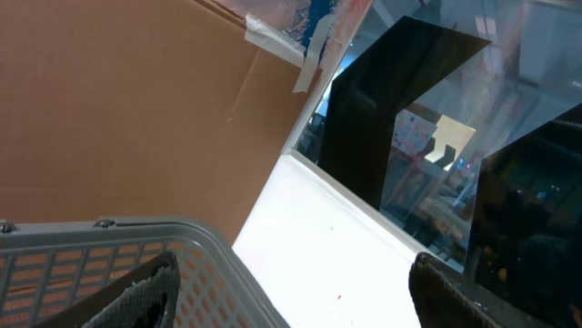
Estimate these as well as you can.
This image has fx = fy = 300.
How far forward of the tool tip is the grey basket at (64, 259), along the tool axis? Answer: 20 cm
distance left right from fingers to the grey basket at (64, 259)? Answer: Left by 29 cm
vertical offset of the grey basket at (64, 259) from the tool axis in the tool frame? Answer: Down by 19 cm
